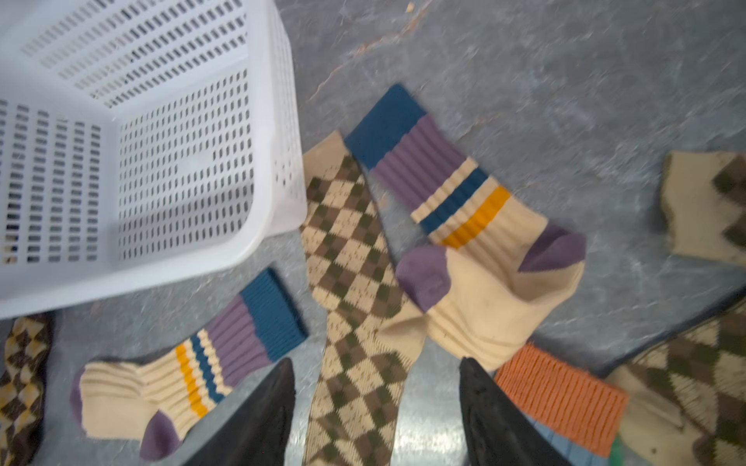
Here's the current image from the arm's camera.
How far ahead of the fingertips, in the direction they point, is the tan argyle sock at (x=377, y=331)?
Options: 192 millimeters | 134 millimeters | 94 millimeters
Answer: 94 millimeters
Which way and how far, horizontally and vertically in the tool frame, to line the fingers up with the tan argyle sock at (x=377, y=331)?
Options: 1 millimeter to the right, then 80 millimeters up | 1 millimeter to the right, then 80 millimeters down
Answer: 1 millimeter to the right, then 80 millimeters down
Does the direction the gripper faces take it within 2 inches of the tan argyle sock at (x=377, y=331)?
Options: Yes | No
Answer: No
